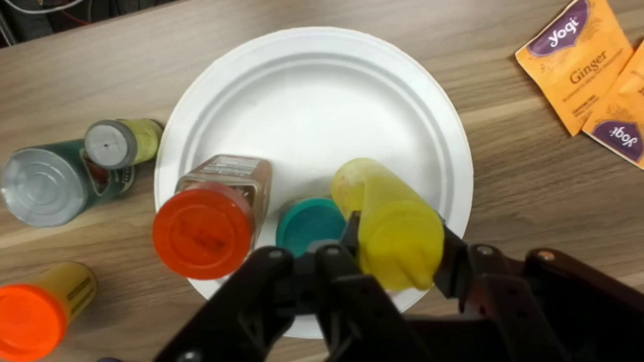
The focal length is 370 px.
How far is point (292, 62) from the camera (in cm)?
23.5
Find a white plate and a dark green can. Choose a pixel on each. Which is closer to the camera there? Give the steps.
White plate: at (316, 98), depth ≈ 25.5 cm
Dark green can: at (54, 182), depth ≈ 19.9 cm
Depths: 19.9 < 25.5
Closer to the camera: dark green can
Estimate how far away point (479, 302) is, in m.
0.106
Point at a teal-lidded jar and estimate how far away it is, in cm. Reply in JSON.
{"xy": [312, 221], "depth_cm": 22.4}
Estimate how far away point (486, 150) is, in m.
0.271
